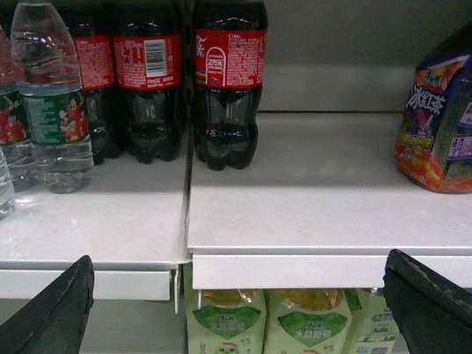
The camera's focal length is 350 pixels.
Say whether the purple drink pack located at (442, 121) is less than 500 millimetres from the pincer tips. Yes.
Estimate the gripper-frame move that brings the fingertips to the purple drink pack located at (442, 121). 233 millimetres to the right / 52 millimetres down / 272 millimetres forward.
